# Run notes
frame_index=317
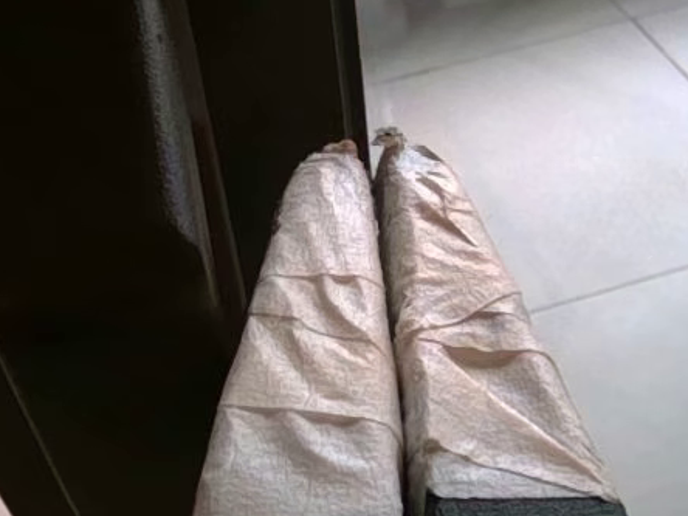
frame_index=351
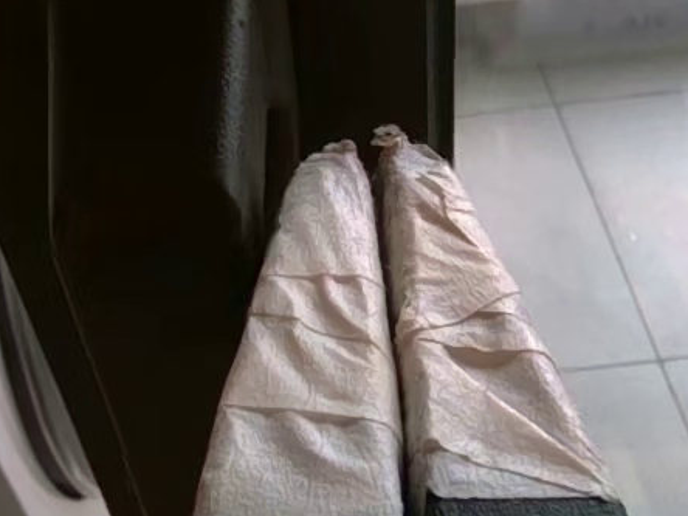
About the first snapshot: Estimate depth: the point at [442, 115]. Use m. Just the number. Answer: 1.90
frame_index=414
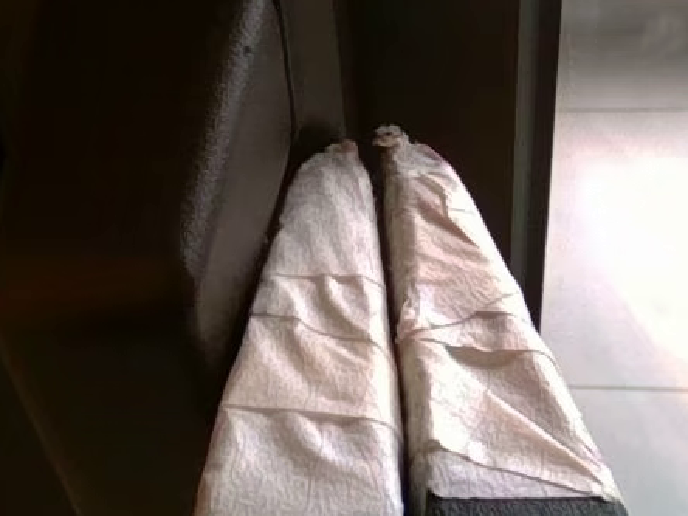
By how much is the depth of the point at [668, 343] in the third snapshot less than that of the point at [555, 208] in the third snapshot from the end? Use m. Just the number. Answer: 0.28
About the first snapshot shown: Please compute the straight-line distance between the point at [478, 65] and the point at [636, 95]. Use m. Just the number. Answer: 0.30
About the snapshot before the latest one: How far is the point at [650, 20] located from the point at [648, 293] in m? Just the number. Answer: 0.75
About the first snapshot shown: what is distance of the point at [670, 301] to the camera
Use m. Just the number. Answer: 1.58
